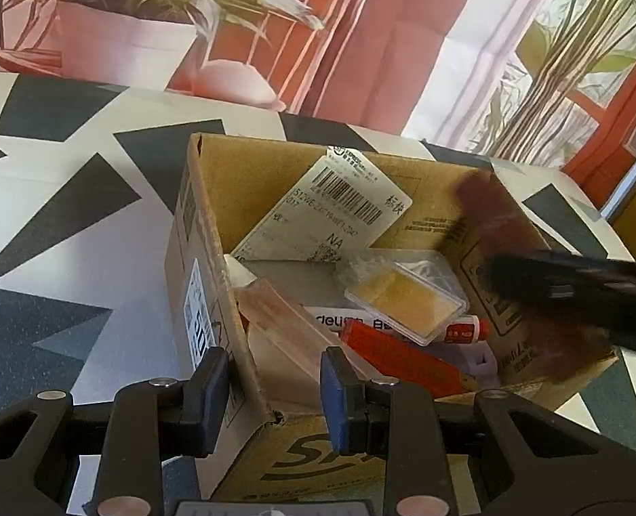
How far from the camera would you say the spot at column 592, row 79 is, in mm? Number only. 572
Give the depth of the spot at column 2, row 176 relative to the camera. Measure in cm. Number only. 31.0
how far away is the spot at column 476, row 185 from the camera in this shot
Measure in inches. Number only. 12.9
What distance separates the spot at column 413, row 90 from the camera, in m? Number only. 0.554
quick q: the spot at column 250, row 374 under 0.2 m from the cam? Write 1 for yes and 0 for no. 1
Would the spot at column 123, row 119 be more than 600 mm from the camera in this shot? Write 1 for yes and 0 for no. 0
